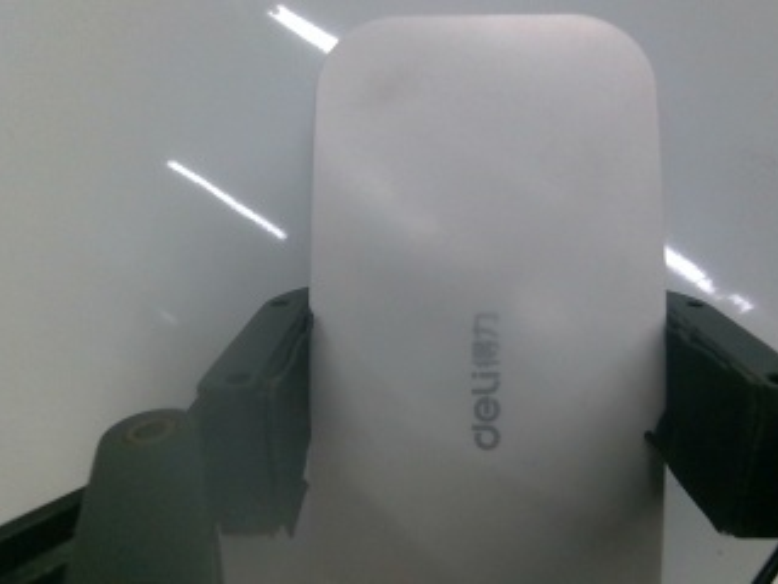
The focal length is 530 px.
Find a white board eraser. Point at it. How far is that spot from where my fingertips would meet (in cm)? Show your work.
Where the fingertips would meet: pixel (473, 322), depth ≈ 11.2 cm
White board eraser: pixel (487, 278), depth ≈ 8.7 cm
Ahead = object depth − fingertip depth = 8.7 − 11.2 = -2.5 cm
Right of the fingertips ≈ 0.0 cm
Down from the fingertips ≈ -0.9 cm
Total distance = √(ahead² + right² + down²) = √((-2.5)² + 0.0² + (-0.9)²) = 2.7 cm
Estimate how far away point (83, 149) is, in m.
0.128
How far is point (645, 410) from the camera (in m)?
0.087
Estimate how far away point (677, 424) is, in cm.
8.4
